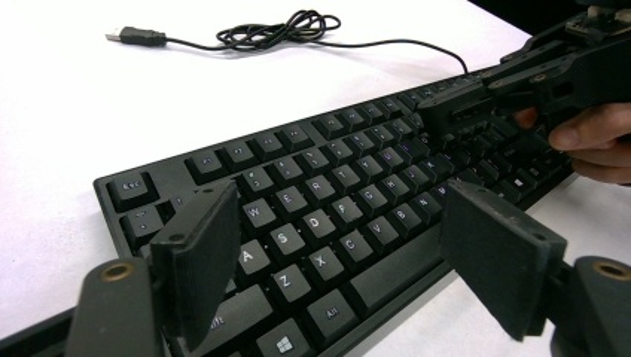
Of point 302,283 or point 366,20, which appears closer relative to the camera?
point 302,283

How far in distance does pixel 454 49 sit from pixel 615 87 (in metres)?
0.255

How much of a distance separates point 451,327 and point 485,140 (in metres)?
0.144

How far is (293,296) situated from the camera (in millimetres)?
138

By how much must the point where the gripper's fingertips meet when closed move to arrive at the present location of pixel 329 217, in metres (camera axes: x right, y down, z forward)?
(-0.002, 0.014, 0.060)

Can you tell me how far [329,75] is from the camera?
0.300 meters

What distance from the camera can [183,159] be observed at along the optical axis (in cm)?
17.4

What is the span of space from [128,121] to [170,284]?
183mm

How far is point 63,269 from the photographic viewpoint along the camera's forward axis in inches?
5.71

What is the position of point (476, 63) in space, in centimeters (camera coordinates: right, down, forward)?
(19.3, -13.8, 38.3)

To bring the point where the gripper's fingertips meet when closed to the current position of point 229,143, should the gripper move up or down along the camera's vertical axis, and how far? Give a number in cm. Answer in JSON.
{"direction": "up", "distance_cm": 2.8}

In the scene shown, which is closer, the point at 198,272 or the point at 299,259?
the point at 198,272

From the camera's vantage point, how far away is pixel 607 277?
0.061 m

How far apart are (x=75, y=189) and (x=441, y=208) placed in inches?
8.02

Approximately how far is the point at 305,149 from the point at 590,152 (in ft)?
0.597

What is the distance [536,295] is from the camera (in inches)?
2.69

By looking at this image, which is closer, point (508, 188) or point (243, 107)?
point (508, 188)

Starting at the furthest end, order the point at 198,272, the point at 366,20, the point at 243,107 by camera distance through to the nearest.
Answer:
the point at 366,20
the point at 243,107
the point at 198,272

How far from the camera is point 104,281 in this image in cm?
6.2

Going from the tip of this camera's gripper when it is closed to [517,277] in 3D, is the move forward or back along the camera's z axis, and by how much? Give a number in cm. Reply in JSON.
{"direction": "back", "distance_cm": 4.2}

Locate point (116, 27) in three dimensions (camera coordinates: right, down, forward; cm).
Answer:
(-17.5, -13.4, 28.2)

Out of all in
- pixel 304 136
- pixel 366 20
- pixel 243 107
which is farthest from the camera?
pixel 366 20

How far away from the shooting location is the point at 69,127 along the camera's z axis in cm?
19.9

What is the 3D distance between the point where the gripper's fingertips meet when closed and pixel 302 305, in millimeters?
57

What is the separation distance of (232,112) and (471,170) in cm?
17.3

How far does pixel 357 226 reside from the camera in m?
0.174

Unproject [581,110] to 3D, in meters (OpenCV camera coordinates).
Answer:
(0.155, -0.040, 0.187)
